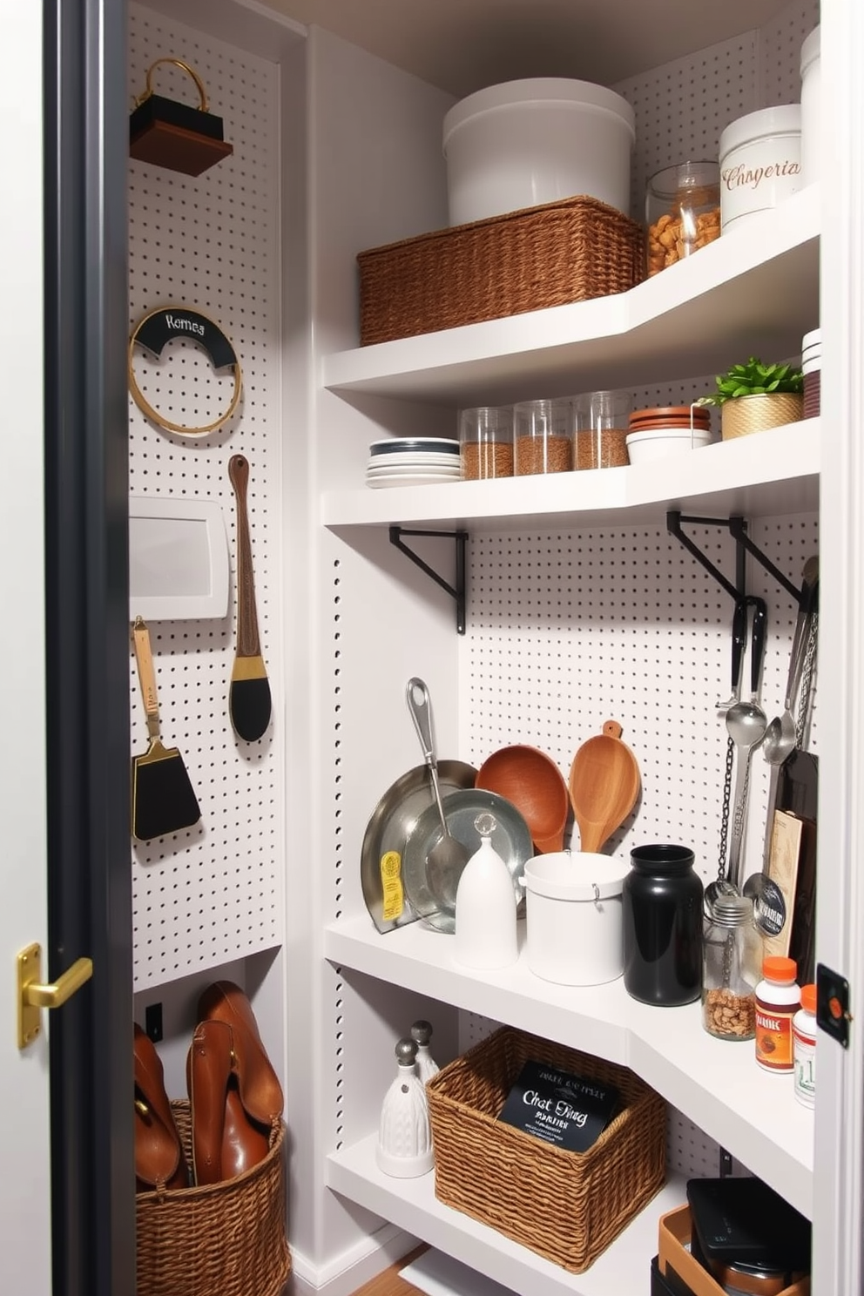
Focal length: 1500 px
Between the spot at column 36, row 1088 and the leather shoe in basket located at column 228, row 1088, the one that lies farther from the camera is the leather shoe in basket located at column 228, row 1088.
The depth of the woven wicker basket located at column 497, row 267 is 1.8 m.
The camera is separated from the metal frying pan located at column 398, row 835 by 2.0 m.
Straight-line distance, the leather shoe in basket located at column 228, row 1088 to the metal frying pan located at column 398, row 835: 0.4 m.
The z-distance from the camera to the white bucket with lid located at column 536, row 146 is 1.8 m.
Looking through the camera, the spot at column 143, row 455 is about 1.8 m away.
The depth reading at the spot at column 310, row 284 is 1.9 m.
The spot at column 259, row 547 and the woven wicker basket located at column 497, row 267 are 0.5 m apart.
